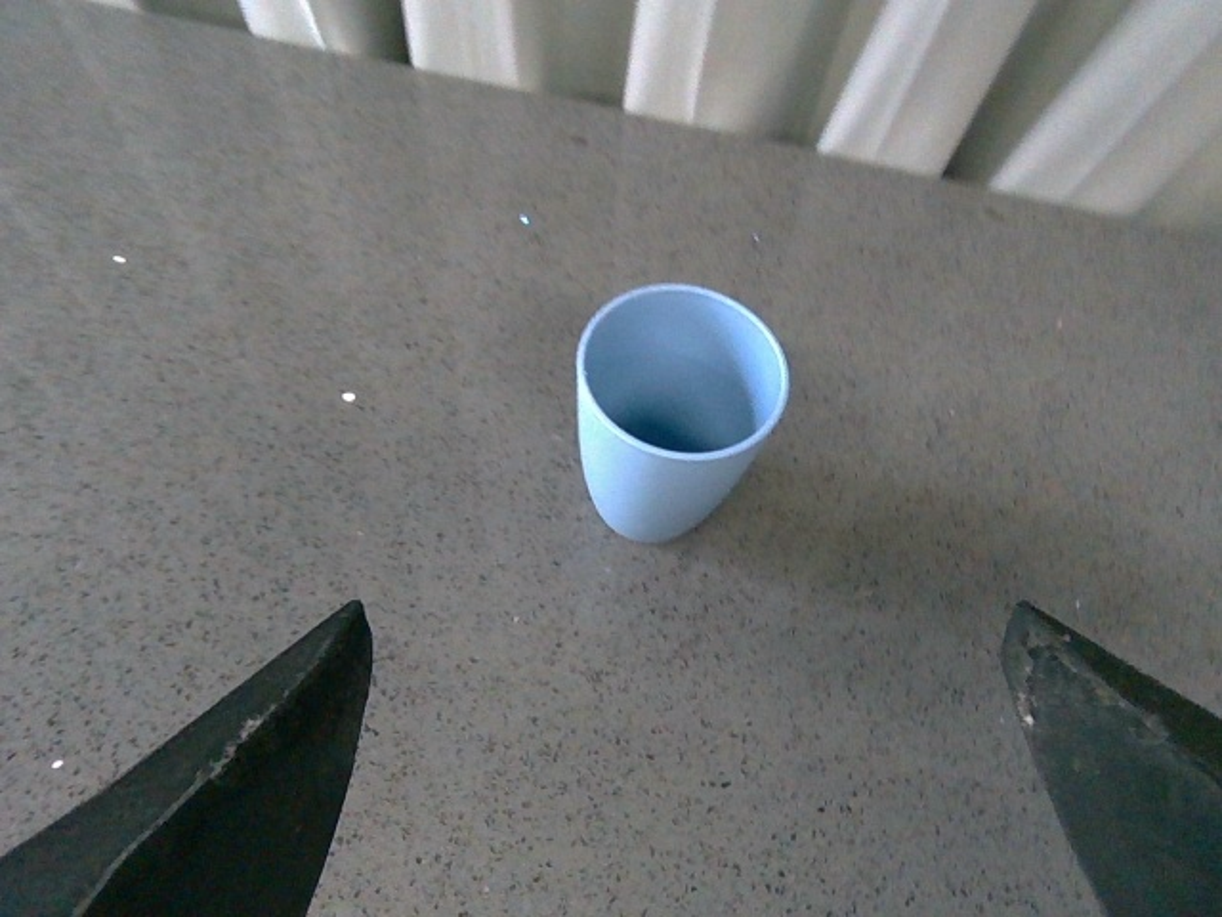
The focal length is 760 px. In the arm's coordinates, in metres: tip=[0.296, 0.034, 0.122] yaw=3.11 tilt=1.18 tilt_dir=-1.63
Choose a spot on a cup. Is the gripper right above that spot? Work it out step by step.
Cup: at (680, 371)
Going straight down, the gripper lands at: (576, 892)
Offset right in the picture ≈ 0.033 m
Offset up in the picture ≈ 0.188 m
Picture right, in the arm's axes = (cos(yaw), sin(yaw)) = (cos(3.11), sin(3.11)) = (-1.000, 0.032)
Picture up, in the arm's axes = (-sin(yaw), cos(yaw)) = (-0.032, -1.000)
Move = offset right × picture right + offset up × picture up = 0.033 × (-1.000, 0.032) + 0.188 × (-0.032, -1.000) = (-0.039, -0.187) m
Target = tip + move = (0.296, 0.034) + (-0.039, -0.187) = (0.257, -0.153) m
Distance to move = √((-0.039)² + (-0.187)²) = 0.191 m
Lined up (within 0.02 m)? 0.191 ≥ 0.02, so no
